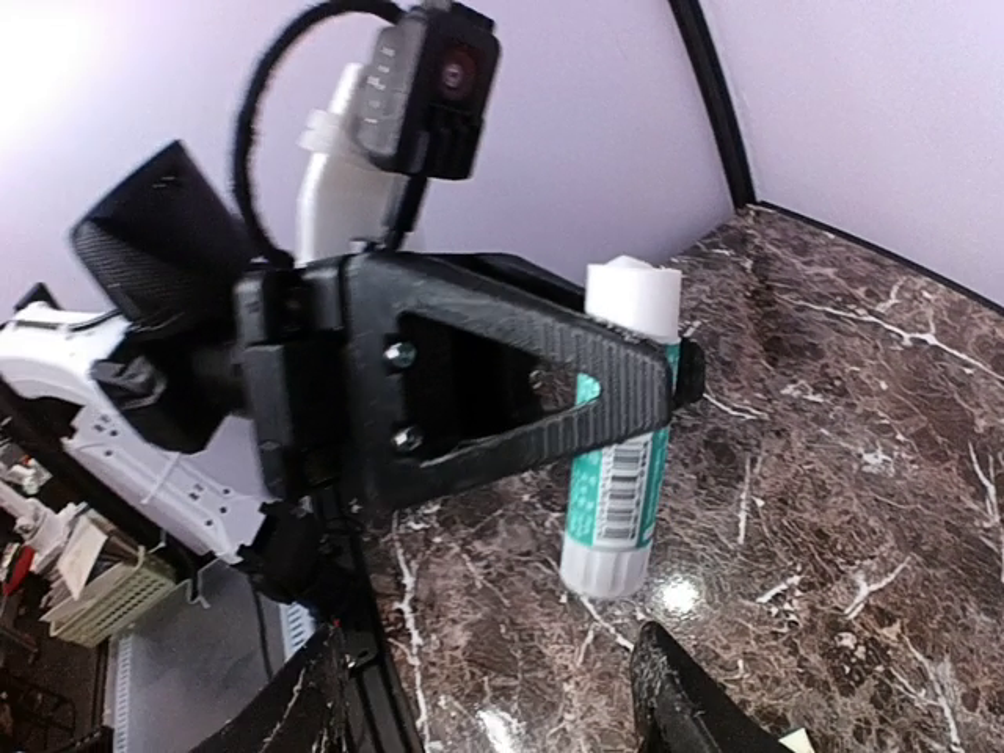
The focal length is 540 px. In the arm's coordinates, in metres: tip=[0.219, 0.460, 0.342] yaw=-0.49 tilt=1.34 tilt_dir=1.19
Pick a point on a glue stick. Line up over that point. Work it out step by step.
Glue stick: at (632, 294)
Going straight down, the gripper lands: below the picture
Error right in the picture ≈ 0.045 m
Error up in the picture ≈ 0.057 m
Picture right, in the arm's axes = (cos(yaw), sin(yaw)) = (cos(-0.49), sin(-0.49)) = (0.882, -0.471)
Picture up, in the arm's axes = (-sin(yaw), cos(yaw)) = (0.471, 0.882)
Move = error right · picture right + error up · picture up = 0.045 · (0.882, -0.471) + 0.057 · (0.471, 0.882) = (0.067, 0.029) m
Goal = tip + move = (0.219, 0.460) + (0.067, 0.029) = (0.286, 0.489) m
Length of the move = √(0.067² + 0.029²) = 0.073 m
Lined up already (within 0.02 m)? 0.073 ≥ 0.02, so no
